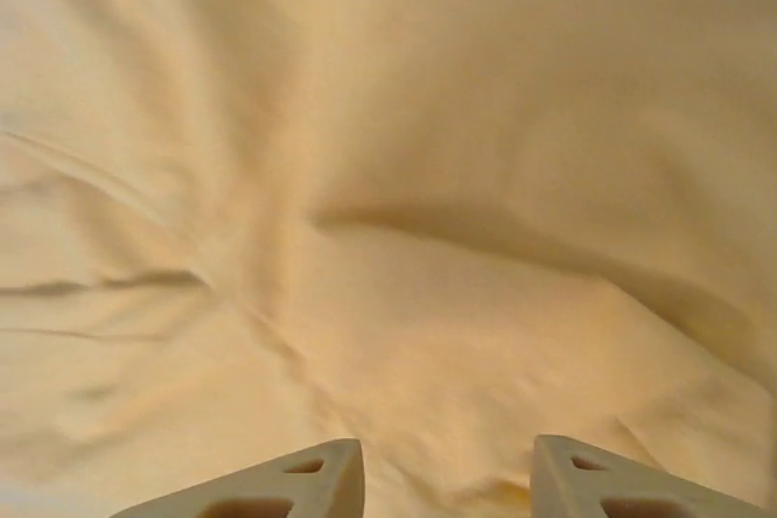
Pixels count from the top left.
- The t-shirt near (x=462, y=240), left or right of the fingertips, and how much?
- From here, 0.4 centimeters to the right.
- Along the gripper's pointing direction, would the t-shirt near (x=462, y=240) lie beyond a 20 centimeters advance?
- No
